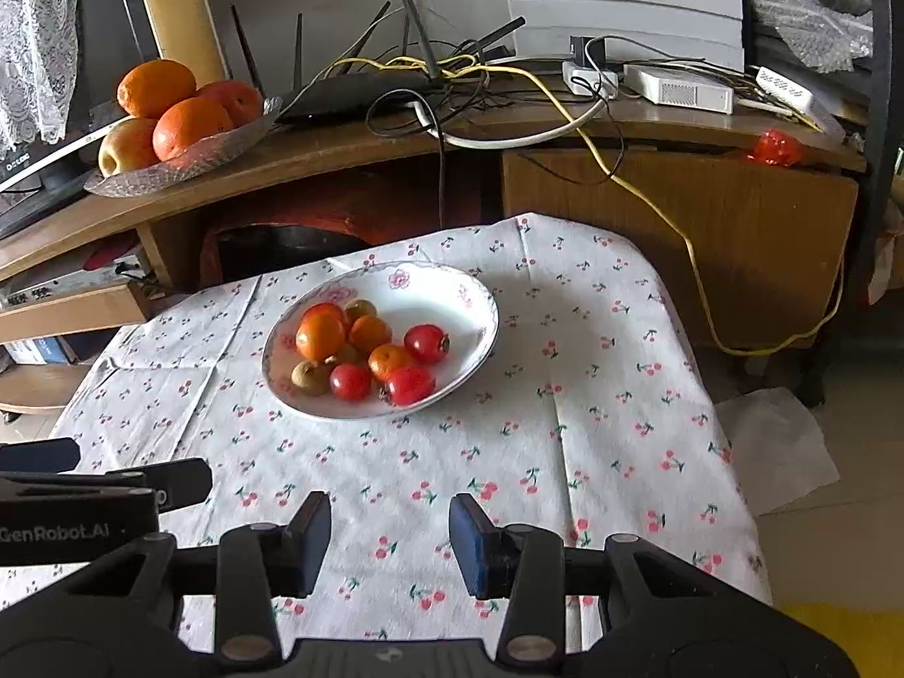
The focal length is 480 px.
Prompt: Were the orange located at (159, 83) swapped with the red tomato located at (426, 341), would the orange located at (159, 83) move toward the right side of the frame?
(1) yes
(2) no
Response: 1

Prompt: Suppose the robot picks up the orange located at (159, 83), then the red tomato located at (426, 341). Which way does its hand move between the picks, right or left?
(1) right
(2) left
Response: 1

